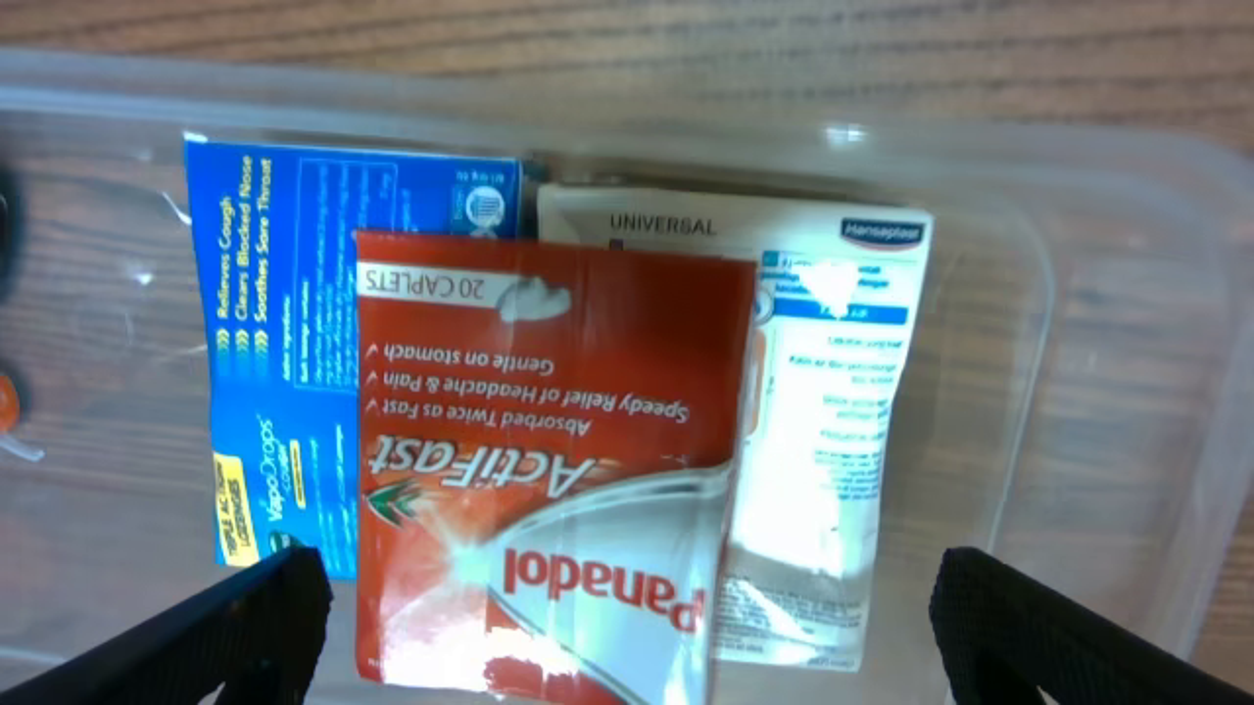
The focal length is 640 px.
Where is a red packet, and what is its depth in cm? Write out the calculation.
Location: (555, 353)
Edge pixels: (360, 459), (728, 487)
Size in the image = sqrt((728 - 360)^2 + (487 - 459)^2) = 369 px
Actual size: about 6.4 cm
Depth = focal length * actual size / size in the image = 640 * 6.4 / 369 = 11.1 cm
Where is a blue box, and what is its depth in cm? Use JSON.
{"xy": [285, 198], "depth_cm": 14.1}
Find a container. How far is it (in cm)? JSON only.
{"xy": [1068, 441], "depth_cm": 17.6}
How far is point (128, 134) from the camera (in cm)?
18.1
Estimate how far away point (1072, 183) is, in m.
0.159
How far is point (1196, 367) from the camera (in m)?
0.168
